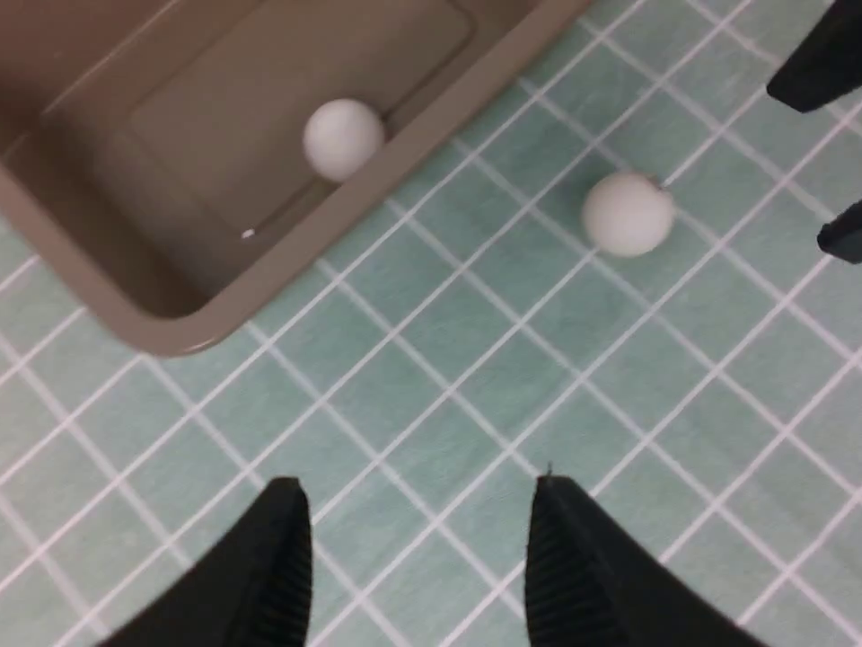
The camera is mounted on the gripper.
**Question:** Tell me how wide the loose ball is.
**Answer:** 39 mm

